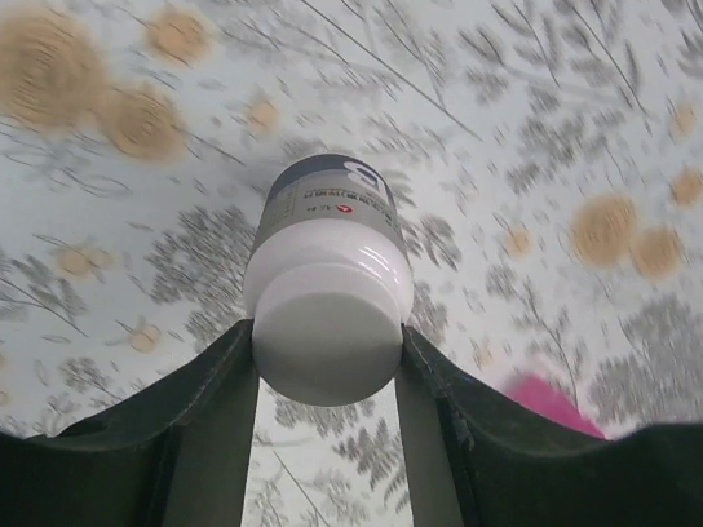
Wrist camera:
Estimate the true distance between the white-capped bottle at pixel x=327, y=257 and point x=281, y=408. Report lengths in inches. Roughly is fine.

6

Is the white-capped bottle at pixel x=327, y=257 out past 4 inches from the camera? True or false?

true

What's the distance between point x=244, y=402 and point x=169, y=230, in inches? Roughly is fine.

5

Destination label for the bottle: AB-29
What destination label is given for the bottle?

AB-29

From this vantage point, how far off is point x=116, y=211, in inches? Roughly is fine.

9

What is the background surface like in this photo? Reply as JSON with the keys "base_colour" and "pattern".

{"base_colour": "white", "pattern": "grey leaves and tan flowers"}

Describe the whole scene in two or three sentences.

Two black gripper fingers reach in from the bottom of the view and hold a white plastic bottle with a grey and dark label. Behind it is a pale surface printed with leaves and flowers. Part of a bright pink object shows near the right finger.

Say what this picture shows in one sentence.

A black gripper holds a white bottle with its cap facing the camera, above a surface with a floral print.

